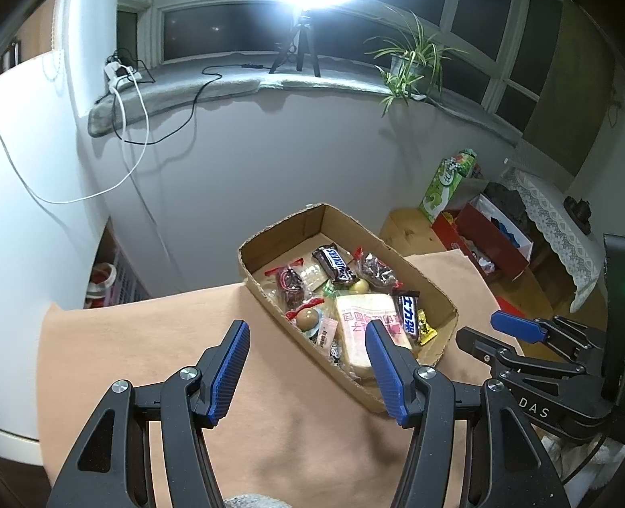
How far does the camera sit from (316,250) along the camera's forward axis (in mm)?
365

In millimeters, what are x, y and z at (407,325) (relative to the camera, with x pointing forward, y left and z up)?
(291, -122, -90)

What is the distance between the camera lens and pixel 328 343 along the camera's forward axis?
0.265 m

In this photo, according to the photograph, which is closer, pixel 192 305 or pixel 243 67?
pixel 192 305

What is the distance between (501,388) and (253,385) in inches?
9.99

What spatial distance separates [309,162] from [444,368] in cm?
58.7

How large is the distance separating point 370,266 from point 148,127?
1.750 ft

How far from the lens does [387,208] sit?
2.938ft

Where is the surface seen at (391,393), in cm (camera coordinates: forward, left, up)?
(7.8, -3.0, -5.1)

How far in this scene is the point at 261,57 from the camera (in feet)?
2.404

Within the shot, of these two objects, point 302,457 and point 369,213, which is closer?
point 302,457

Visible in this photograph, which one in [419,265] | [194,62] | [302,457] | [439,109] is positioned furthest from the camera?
[194,62]

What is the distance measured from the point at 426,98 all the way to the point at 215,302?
740 mm

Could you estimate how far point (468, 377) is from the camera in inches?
10.92

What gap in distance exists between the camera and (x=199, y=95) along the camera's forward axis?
1.364 ft

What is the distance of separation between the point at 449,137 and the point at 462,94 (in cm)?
120.5

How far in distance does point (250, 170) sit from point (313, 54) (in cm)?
35.2

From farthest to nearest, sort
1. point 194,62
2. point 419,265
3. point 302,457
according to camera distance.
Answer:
point 194,62, point 419,265, point 302,457

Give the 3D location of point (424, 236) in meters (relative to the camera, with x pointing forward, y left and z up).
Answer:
(0.838, -0.412, 0.065)

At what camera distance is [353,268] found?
1.223 feet

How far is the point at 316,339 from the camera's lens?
0.924ft

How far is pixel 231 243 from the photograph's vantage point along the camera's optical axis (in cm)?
80.0

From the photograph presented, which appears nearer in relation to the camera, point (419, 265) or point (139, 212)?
point (419, 265)
